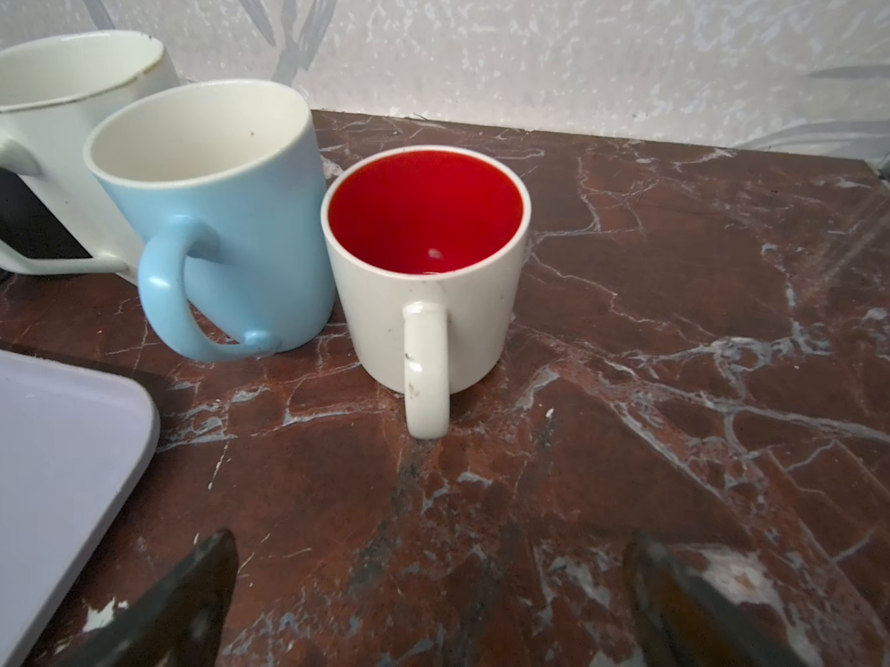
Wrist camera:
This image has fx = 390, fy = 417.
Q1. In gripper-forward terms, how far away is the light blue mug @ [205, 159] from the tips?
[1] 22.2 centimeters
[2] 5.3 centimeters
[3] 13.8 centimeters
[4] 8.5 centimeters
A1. [3] 13.8 centimeters

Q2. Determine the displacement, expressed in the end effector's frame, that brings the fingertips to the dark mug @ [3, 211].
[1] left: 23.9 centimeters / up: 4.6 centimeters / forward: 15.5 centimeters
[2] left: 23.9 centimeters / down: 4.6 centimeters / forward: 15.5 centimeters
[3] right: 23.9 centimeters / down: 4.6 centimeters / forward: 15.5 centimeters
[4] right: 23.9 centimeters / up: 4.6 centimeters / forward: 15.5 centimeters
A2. [1] left: 23.9 centimeters / up: 4.6 centimeters / forward: 15.5 centimeters

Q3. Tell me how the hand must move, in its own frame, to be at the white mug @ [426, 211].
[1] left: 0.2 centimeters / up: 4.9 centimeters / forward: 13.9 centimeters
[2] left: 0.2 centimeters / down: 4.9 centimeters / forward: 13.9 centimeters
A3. [1] left: 0.2 centimeters / up: 4.9 centimeters / forward: 13.9 centimeters

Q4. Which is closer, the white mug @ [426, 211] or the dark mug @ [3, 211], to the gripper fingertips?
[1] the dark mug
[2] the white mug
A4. [2] the white mug

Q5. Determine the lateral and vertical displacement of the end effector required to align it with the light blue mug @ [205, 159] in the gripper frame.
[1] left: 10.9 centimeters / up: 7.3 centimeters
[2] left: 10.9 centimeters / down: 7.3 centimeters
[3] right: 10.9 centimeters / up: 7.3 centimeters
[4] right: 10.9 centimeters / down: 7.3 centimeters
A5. [1] left: 10.9 centimeters / up: 7.3 centimeters

